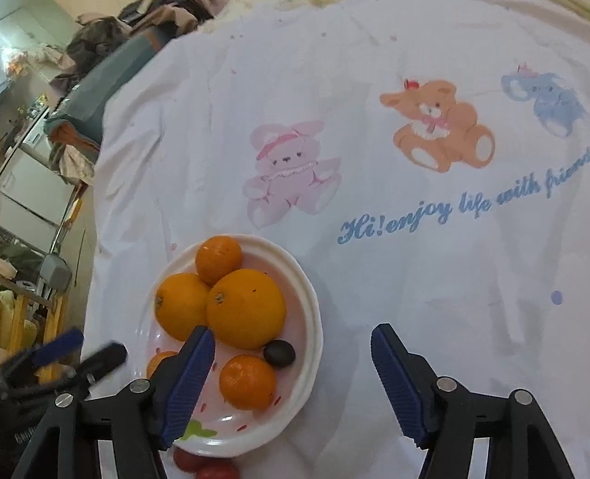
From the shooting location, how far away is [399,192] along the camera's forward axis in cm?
22.6

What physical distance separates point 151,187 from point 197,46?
1.459ft

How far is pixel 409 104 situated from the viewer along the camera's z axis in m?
0.266

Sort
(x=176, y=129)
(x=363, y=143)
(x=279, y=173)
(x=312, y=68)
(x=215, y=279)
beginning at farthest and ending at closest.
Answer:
(x=176, y=129)
(x=312, y=68)
(x=279, y=173)
(x=363, y=143)
(x=215, y=279)

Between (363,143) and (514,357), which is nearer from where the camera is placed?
(514,357)

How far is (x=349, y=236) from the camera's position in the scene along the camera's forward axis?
22.7 centimetres

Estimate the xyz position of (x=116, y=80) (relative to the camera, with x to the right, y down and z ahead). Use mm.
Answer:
(-394, -364, 467)

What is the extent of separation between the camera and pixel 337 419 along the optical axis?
0.549ft

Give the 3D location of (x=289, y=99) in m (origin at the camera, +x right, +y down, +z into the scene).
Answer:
(-0.007, -0.192, 0.354)

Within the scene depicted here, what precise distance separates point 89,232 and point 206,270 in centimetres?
185.2

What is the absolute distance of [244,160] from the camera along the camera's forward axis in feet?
1.079

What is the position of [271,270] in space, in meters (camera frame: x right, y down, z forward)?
(-0.020, 0.025, 0.235)

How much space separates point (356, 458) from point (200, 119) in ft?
1.553

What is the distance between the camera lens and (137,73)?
0.532 meters

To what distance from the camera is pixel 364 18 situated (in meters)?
0.400

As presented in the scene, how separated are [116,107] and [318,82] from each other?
0.392 metres

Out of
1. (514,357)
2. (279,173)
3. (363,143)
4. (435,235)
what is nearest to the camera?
(514,357)

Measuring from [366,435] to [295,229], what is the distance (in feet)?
0.589

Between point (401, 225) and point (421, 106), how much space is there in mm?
149

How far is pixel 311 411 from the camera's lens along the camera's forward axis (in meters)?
0.179

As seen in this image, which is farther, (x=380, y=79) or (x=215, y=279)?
(x=380, y=79)

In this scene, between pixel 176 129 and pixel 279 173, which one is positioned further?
pixel 176 129

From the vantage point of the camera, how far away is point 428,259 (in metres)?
0.192
